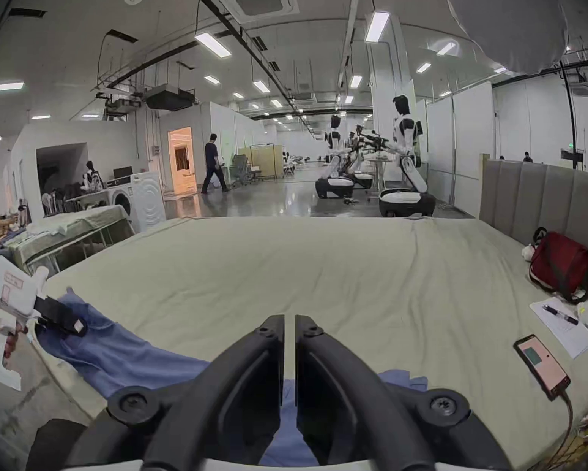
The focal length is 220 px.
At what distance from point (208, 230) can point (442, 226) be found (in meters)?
1.171

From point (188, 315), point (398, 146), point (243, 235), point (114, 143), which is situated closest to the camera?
point (188, 315)

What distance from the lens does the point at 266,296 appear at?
0.508 metres

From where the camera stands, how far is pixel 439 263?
0.577 m

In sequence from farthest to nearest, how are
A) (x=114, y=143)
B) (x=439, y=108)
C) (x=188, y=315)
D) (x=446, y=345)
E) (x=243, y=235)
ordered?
1. (x=114, y=143)
2. (x=439, y=108)
3. (x=243, y=235)
4. (x=188, y=315)
5. (x=446, y=345)

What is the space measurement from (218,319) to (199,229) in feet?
2.533

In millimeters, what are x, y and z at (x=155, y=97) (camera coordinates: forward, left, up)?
(4795, 4269, 4193)

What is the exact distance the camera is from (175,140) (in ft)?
21.765

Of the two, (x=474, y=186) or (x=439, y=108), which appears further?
(x=439, y=108)

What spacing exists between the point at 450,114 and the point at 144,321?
4011 millimetres

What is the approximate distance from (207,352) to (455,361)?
44.0 cm

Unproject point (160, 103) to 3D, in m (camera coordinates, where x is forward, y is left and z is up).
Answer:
(5.232, 4.323, 4.234)

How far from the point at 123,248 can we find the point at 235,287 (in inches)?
30.52

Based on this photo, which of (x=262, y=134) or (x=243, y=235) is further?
(x=262, y=134)

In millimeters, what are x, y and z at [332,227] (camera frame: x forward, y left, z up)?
(994, -179, 38)

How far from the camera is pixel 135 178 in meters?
2.160

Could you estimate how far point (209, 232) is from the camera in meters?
1.017

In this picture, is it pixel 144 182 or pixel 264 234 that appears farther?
pixel 144 182

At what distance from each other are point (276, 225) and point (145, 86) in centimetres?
809.1

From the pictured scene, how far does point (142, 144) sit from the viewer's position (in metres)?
5.986

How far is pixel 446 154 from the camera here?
2762 millimetres

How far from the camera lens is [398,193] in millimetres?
2386

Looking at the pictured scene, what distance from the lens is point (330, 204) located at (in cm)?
360.6
